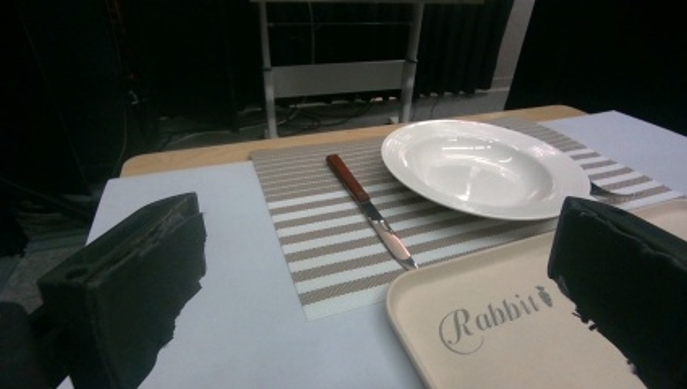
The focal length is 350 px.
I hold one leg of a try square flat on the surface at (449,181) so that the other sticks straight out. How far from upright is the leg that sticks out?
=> roughly 3°
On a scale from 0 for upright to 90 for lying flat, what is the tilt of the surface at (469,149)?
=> roughly 57°
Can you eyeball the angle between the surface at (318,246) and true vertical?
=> roughly 90°
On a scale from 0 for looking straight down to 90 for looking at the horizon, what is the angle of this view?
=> roughly 57°
